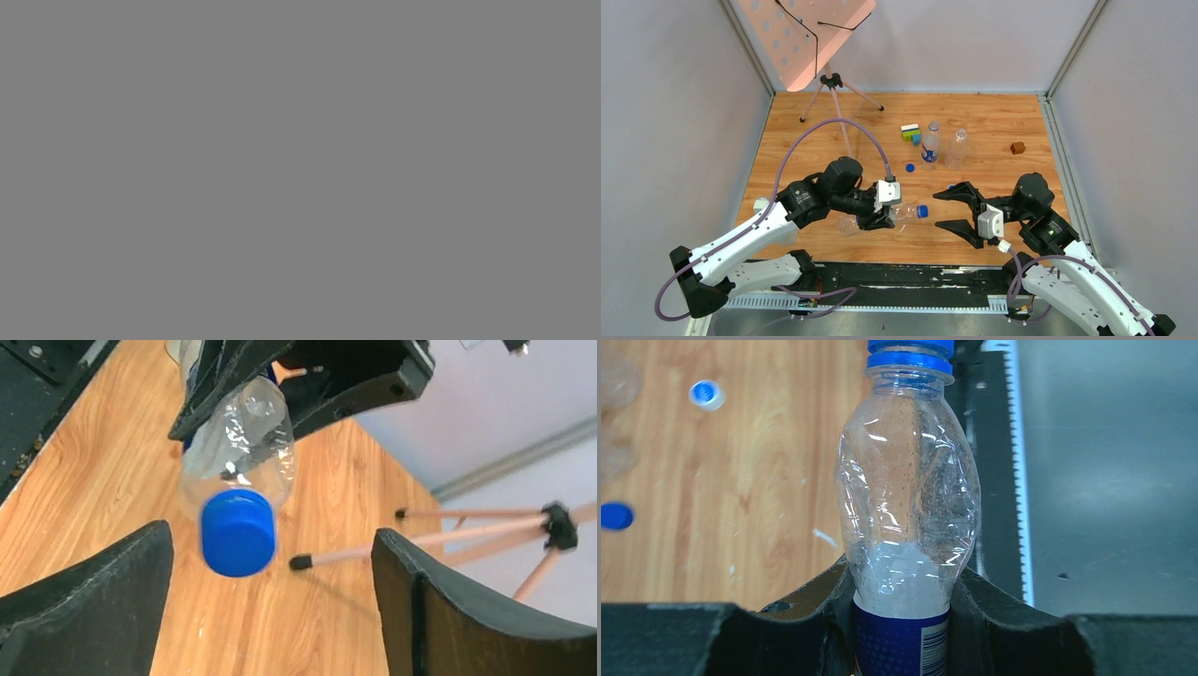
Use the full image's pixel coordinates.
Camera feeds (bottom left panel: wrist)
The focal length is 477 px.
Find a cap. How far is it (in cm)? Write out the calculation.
Position in the image: (238, 534)
Endpoints: (238, 488), (238, 578)
Apparent size = 578 - 488 = 90 px
True size ≈ 3.4 cm
Distance from the camera = focal length * true size / apparent size = 477 * 3.4 / 90 = 18.0 cm
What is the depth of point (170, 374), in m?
0.589
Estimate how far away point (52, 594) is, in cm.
9.0
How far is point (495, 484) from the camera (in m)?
0.986
